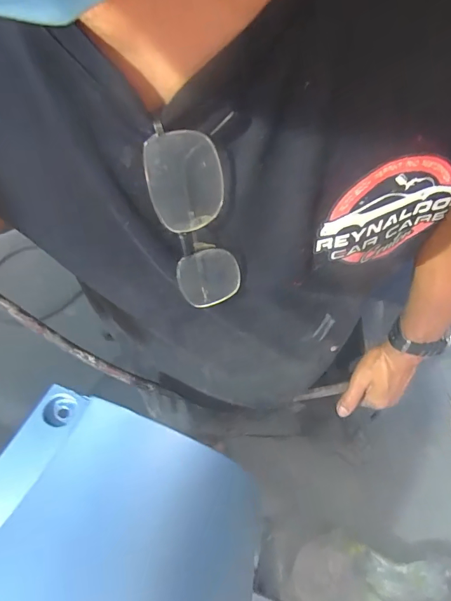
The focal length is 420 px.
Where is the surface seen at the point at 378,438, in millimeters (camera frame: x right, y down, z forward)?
(456, 410, 1242)

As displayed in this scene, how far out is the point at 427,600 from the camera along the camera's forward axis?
0.986m

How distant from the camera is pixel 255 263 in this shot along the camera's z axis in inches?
9.79

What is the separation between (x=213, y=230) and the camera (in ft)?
0.773

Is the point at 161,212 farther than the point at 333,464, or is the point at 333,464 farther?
the point at 333,464

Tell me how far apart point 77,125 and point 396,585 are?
4.093 feet

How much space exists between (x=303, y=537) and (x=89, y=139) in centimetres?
124.2

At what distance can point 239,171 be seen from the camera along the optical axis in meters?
0.208

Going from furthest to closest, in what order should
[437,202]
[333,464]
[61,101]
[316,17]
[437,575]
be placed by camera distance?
[333,464]
[437,575]
[437,202]
[61,101]
[316,17]

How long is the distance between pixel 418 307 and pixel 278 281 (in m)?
0.262

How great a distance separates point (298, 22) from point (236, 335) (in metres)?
0.212

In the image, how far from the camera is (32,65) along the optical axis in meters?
0.183

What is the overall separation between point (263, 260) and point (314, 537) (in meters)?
1.153

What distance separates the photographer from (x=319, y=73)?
172mm

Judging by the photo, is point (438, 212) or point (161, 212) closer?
point (161, 212)

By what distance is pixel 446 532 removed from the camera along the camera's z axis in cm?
111.2

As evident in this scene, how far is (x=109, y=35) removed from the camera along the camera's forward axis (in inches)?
6.68

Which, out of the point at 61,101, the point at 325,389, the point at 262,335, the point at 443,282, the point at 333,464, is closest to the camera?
the point at 61,101

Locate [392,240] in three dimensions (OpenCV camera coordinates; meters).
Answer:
(0.102, -0.037, 0.254)

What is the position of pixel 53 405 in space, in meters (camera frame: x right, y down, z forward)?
(-0.156, 0.095, 0.378)

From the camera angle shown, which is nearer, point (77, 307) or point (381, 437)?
point (381, 437)

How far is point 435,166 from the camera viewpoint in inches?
8.35

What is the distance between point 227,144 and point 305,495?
1218 mm
